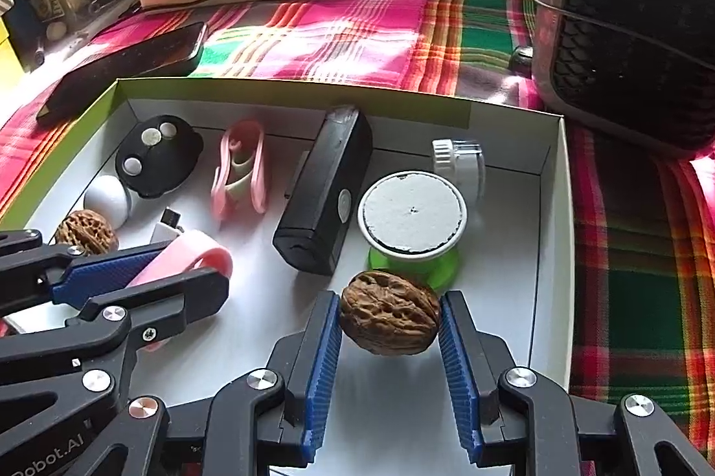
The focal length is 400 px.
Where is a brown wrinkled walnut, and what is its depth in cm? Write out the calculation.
Pixel: (389, 313)
Edges: (339, 299), (438, 332)
Size in pixels = sqrt((438 - 339)^2 + (332 - 299)^2) = 104 px
Physical size ≈ 3.0 cm
Depth = focal length * physical size / size in pixels = 400 * 3.0 / 104 = 11.5 cm
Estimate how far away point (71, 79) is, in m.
0.26
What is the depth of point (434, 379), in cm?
12.0
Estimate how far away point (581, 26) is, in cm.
15.0
